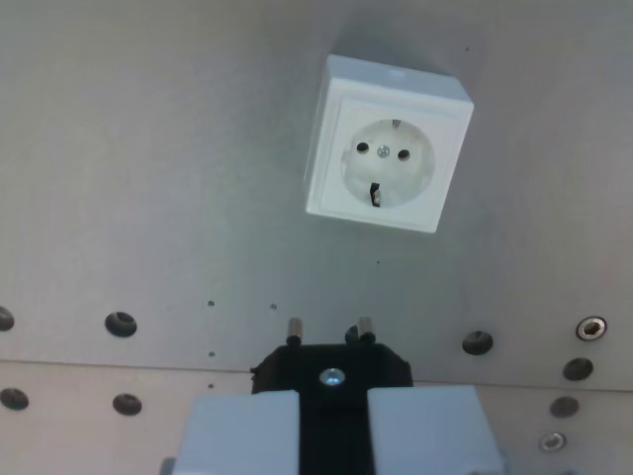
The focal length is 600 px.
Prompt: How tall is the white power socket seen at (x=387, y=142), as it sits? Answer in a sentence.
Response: It stands 5.2 cm high.

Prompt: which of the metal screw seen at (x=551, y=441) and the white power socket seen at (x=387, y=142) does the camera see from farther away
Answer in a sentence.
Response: The metal screw, it's more distant.

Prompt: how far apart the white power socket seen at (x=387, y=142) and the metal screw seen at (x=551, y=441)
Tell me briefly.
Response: Roughly 24.9 cm in a straight line.

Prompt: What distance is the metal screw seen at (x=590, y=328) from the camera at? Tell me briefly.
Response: 35.4 cm from the camera.

